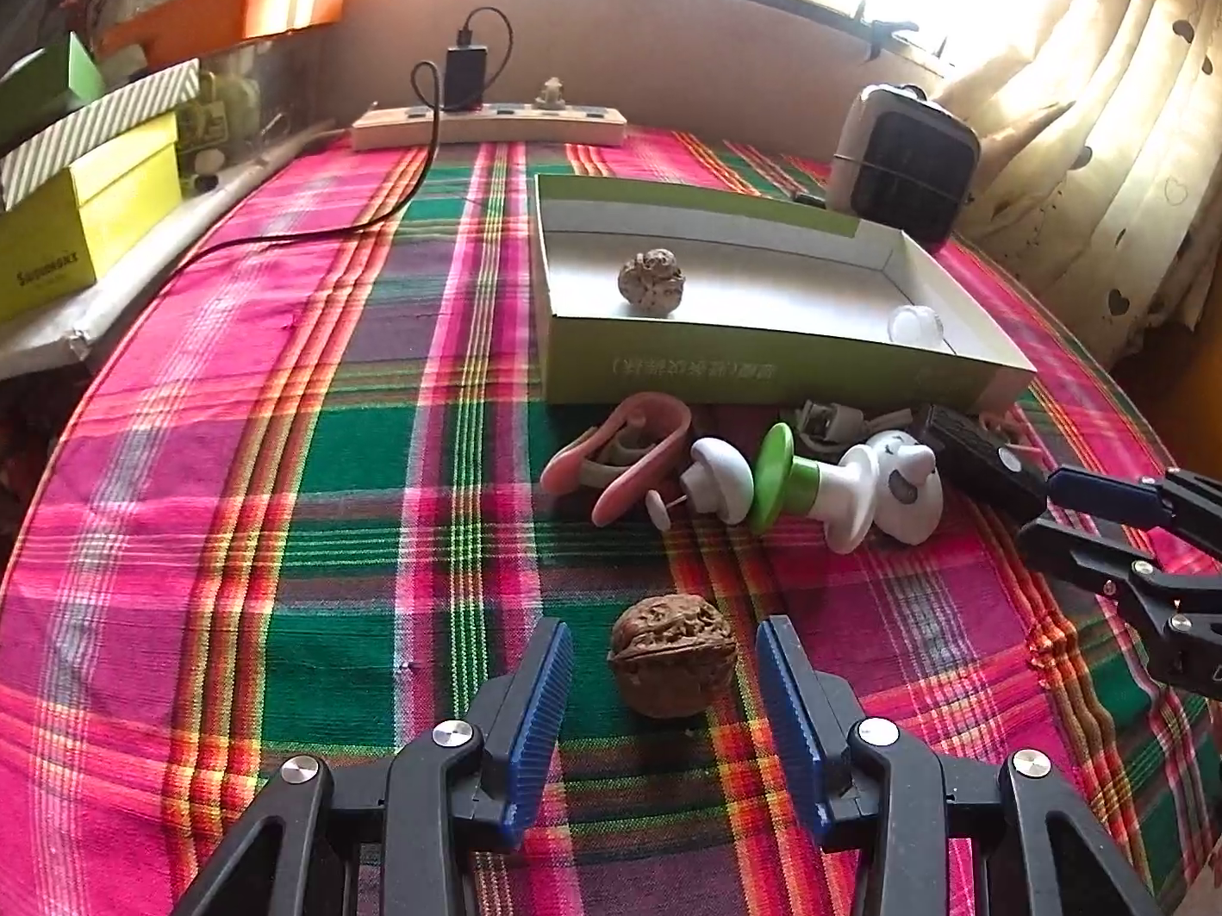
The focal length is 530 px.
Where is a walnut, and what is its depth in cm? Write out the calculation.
Pixel: (673, 650)
Opposite edges: (609, 665), (736, 647)
Size in the image = sqrt((736 - 609)^2 + (665 - 647)^2) = 128 px
Real size ≈ 2.8 cm
Distance from the camera = focal length * real size / size in the image = 530 * 2.8 / 128 = 11.6 cm
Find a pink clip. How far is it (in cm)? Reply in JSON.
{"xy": [654, 417], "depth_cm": 16.6}
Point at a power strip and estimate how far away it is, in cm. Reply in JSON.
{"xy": [377, 129], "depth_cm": 33.5}
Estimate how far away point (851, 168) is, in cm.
33.6
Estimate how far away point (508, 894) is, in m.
0.087
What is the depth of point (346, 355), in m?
0.175
